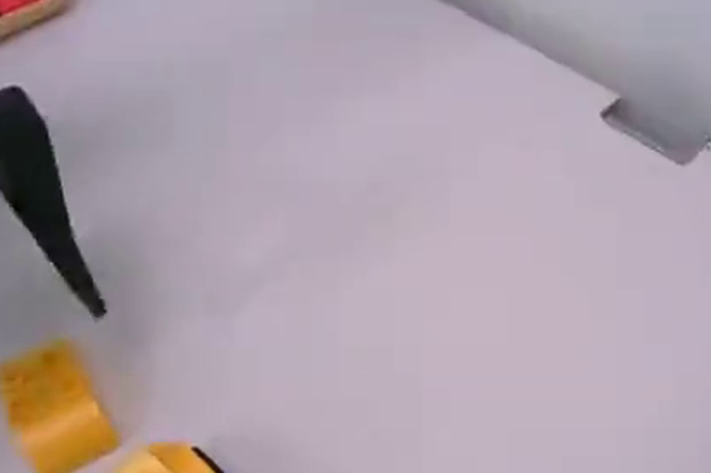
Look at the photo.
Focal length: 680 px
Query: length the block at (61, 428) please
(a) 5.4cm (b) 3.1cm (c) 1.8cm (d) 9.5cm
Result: a
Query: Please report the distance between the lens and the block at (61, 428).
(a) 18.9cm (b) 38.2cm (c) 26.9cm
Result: c
